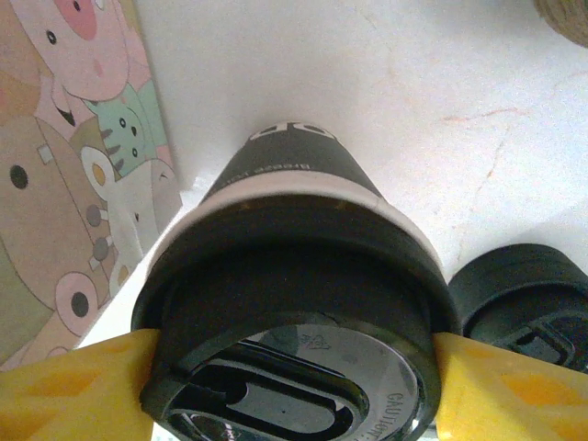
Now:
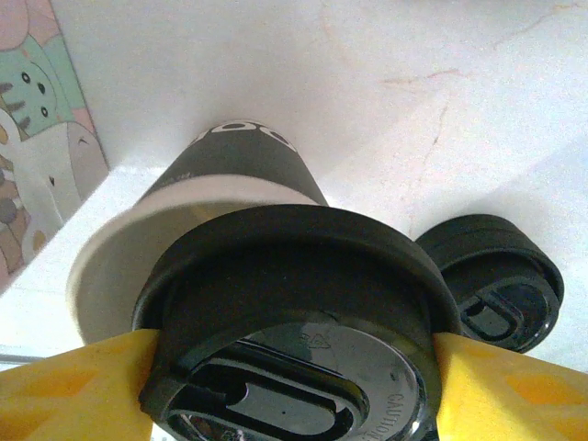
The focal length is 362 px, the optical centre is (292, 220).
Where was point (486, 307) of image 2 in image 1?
[537, 337]
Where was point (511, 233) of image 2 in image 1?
[563, 264]
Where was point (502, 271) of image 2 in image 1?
[554, 303]
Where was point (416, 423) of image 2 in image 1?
on the gripper
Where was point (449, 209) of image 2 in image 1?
[499, 238]
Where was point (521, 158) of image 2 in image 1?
[575, 191]
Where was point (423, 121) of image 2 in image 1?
[478, 156]
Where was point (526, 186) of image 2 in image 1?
[579, 218]
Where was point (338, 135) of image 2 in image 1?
[396, 167]
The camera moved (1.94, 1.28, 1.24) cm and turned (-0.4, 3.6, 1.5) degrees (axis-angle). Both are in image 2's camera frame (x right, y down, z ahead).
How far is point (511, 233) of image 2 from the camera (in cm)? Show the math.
Same point in image 1: (563, 264)
Lens distortion: small
Without the rotation = (563, 264) rotated by (0.4, -3.6, -1.5) degrees = (530, 253)
Disparity in y = 253 − 233 = 20 px
Pixels from centre = 253 − 220 = 33 px
Depth = (focal length × move down − pixels from centre × move ahead) ÷ disparity = (362 × 1.28 − 33 × 1.24) ÷ 20 = (463.36 − 40.92) ÷ 20 = 422.44 ÷ 20 = 21.1 cm
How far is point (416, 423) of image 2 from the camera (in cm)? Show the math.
Same point in image 1: it moves with the camera, so can't triangulate
Depth ≈ 8.8 cm
